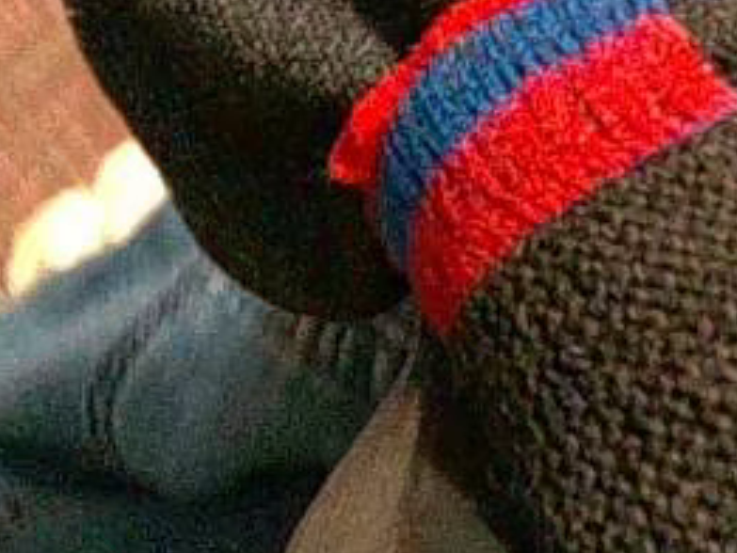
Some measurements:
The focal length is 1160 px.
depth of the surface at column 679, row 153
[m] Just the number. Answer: 0.059
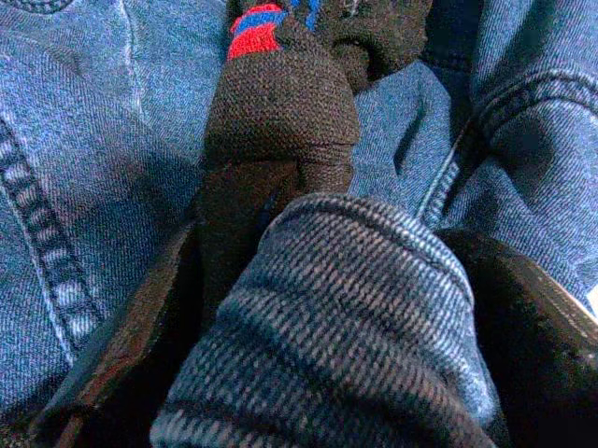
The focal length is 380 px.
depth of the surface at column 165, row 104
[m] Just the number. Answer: 0.115
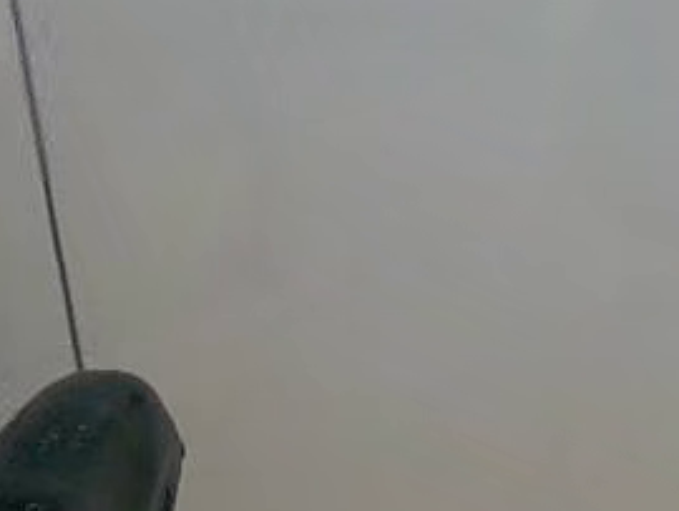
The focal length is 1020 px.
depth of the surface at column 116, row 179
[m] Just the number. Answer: 0.507
